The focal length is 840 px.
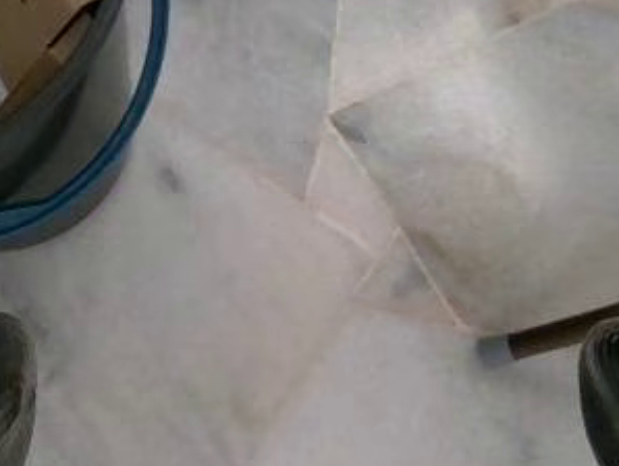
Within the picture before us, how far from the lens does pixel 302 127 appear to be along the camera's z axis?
73.7 cm

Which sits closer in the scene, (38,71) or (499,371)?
(38,71)

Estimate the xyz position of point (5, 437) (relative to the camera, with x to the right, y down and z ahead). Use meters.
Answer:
(-0.031, 0.021, 0.081)

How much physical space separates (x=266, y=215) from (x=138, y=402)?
190mm

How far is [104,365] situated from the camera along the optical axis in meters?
0.668

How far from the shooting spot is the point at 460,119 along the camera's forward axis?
0.758 metres

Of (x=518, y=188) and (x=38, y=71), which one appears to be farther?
(x=518, y=188)

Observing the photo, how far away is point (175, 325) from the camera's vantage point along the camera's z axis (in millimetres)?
682

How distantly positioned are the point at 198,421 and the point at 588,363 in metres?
0.589

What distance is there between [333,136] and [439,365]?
0.213 metres

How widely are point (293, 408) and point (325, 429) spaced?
3.0 cm

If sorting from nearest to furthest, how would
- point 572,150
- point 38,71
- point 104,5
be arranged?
point 104,5, point 38,71, point 572,150

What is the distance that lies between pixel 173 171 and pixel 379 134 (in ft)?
0.593

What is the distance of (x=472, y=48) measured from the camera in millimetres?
779

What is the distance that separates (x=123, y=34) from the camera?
0.506 metres

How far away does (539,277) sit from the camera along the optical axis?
726 millimetres

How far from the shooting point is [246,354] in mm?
683

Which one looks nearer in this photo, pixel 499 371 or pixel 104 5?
pixel 104 5

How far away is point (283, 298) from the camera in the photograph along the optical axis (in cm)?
69.8

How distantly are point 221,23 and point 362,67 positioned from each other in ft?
0.430

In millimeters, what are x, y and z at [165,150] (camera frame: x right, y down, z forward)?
(-125, -70, 716)

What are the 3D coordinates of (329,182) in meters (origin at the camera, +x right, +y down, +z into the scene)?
(0.015, -0.042, 0.728)

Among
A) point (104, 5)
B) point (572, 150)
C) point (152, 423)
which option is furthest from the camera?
point (572, 150)
